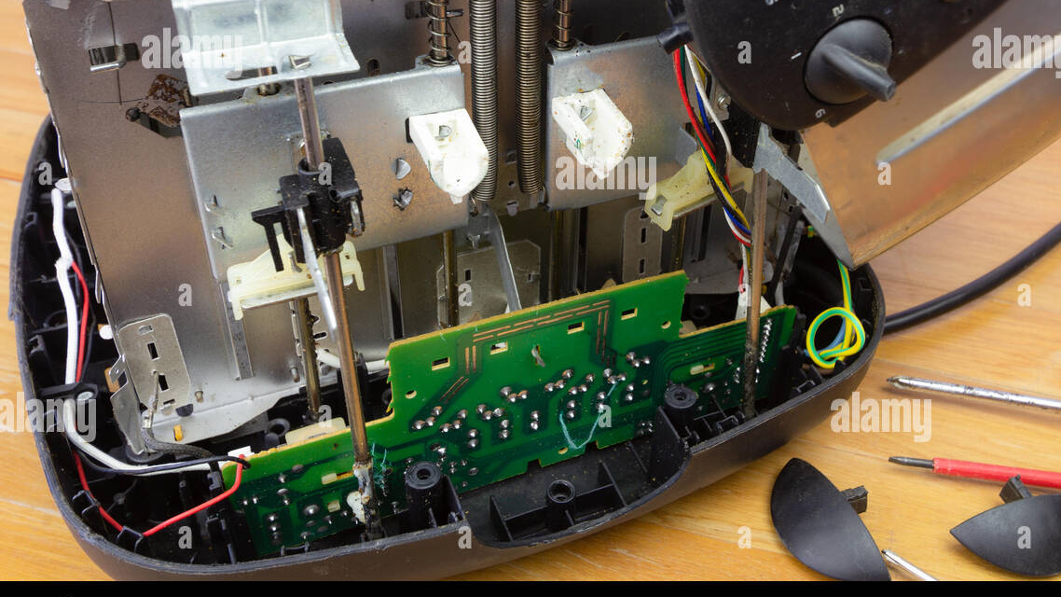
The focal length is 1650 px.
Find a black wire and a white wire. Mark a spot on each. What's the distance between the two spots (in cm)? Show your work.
Black wire: at (1049, 237), depth ≈ 72.8 cm
White wire: at (65, 285), depth ≈ 60.9 cm
Difference in the image plane ≈ 39.6 cm
Depth difference = 72.8 - 60.9 = 11.9 cm
Distance = √(difference in the image plane² + depth difference²) = √(39.6² + 11.9²) = 41.3 cm
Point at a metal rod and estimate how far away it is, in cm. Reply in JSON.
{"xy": [335, 312], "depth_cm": 51.0}
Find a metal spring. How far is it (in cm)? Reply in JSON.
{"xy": [529, 74], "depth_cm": 57.0}
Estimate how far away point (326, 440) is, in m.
0.554
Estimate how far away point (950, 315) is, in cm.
69.2
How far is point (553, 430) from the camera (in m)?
0.608
